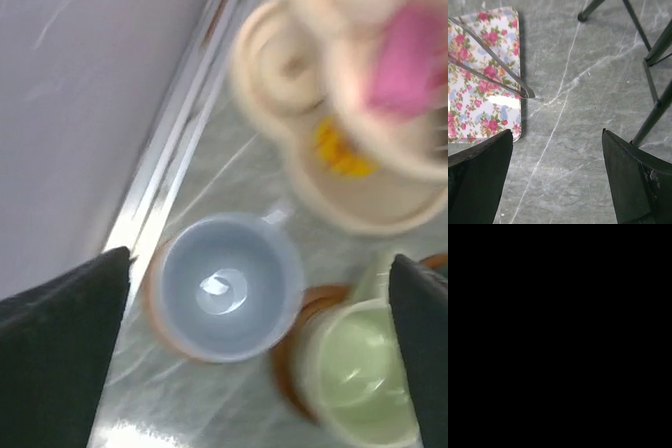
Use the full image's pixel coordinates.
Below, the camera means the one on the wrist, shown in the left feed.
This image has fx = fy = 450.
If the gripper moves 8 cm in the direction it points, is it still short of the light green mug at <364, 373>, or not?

no

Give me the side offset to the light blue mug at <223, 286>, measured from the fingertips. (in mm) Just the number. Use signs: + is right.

-33

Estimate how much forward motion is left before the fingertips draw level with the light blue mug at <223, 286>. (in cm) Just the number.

8.0

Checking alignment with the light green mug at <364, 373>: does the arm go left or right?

right

